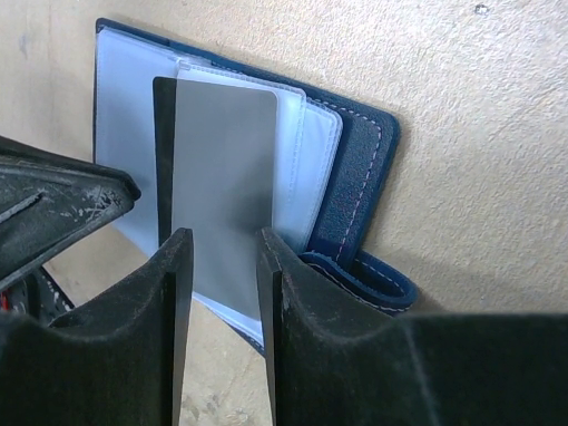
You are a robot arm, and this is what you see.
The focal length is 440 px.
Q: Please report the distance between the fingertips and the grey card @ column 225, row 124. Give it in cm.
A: about 3.9 centimetres
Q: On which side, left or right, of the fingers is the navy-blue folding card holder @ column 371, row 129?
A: right
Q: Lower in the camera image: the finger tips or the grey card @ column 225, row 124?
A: the finger tips
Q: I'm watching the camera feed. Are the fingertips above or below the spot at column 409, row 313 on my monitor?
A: above
